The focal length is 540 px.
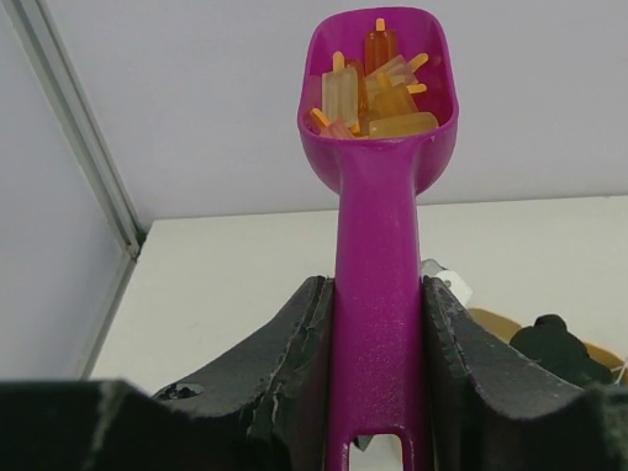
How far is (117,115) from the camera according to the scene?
74.4 cm

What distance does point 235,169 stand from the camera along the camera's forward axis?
792 millimetres

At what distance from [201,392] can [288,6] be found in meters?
0.624

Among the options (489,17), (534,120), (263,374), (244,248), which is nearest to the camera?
(263,374)

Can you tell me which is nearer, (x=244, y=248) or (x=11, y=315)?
(x=11, y=315)

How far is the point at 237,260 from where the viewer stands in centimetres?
77.2

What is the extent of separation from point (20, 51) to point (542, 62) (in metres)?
0.619

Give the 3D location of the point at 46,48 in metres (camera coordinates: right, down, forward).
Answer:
(-0.310, -0.219, 0.663)

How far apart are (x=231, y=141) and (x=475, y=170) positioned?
0.351m

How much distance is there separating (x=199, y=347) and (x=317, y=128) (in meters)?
0.523

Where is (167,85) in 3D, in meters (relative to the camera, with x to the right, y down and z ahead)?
(-0.185, -0.192, 0.709)

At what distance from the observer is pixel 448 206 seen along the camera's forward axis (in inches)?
31.34

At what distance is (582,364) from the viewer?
336 mm

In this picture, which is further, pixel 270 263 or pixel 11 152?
pixel 270 263

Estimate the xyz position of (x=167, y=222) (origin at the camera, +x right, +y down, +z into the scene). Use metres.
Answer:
(-0.221, -0.020, 0.857)

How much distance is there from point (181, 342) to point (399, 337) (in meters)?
0.595

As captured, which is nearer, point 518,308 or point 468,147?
point 518,308

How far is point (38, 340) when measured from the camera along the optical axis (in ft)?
2.153

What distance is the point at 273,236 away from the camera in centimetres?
79.9

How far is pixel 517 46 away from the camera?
631 mm

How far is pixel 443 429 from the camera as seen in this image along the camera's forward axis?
0.287ft

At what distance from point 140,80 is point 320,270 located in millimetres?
335

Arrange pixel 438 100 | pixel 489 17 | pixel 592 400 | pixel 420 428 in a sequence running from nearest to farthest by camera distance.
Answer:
pixel 592 400 → pixel 420 428 → pixel 438 100 → pixel 489 17
